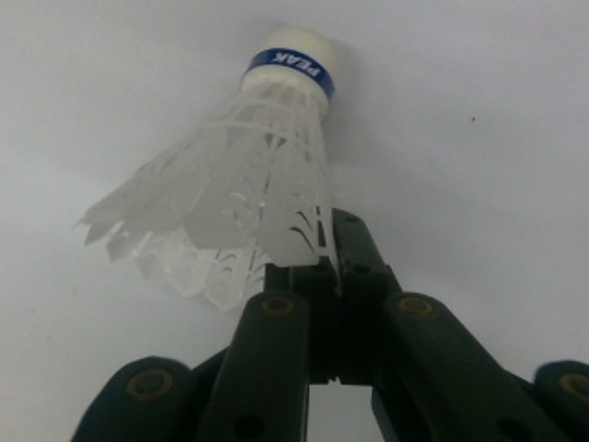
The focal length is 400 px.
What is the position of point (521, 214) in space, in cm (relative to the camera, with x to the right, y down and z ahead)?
(7.8, -0.2, 13.9)

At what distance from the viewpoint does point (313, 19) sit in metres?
0.132

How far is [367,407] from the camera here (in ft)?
0.458

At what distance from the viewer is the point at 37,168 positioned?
0.130m

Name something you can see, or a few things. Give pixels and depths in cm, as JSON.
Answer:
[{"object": "white feather shuttlecock", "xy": [238, 197], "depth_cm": 7.3}]

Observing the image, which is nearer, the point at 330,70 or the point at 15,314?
the point at 330,70

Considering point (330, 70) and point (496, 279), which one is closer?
point (330, 70)

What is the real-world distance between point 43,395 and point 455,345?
0.138m

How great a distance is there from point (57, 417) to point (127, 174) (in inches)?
3.43

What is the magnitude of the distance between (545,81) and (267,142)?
0.113 m

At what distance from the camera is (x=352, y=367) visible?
0.077 metres

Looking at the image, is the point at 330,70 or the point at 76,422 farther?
the point at 76,422

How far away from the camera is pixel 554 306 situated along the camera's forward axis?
141mm

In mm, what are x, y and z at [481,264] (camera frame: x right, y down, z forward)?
(64, 15, 139)

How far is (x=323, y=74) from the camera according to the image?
0.275ft

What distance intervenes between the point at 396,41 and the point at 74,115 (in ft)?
0.361

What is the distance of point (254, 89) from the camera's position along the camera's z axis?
8.2cm

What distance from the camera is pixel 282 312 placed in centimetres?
7.0
